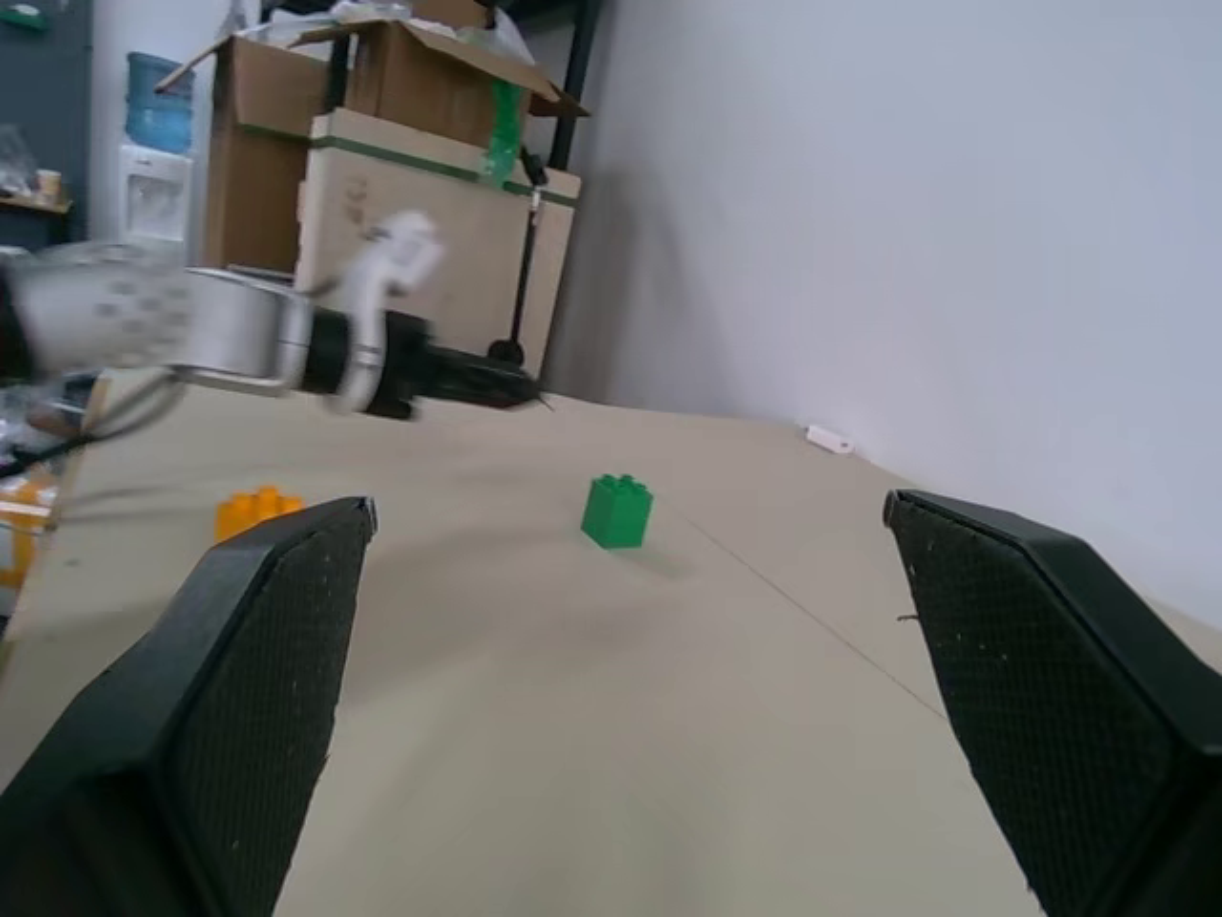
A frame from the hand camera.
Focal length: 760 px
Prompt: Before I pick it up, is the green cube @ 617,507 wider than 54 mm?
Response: No

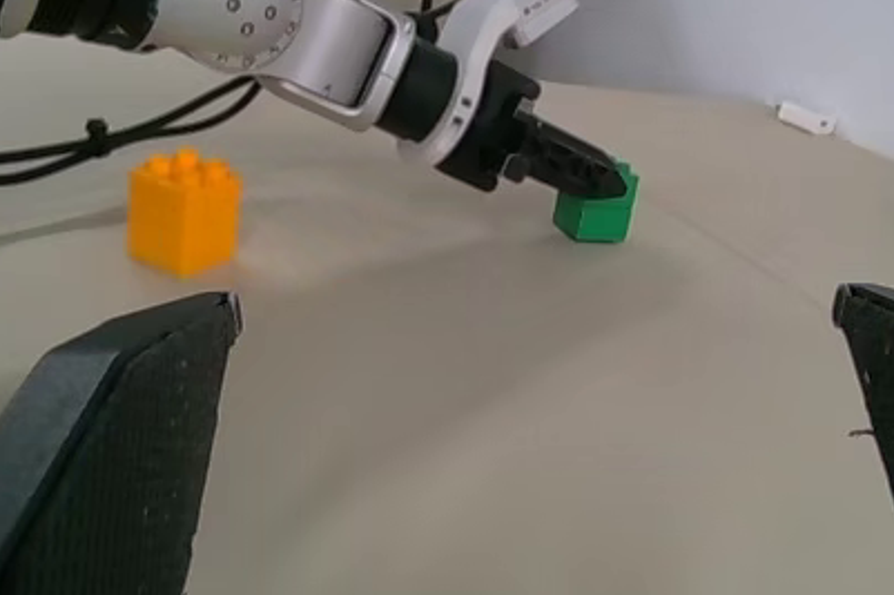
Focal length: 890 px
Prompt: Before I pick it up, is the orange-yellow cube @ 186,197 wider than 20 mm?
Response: Yes

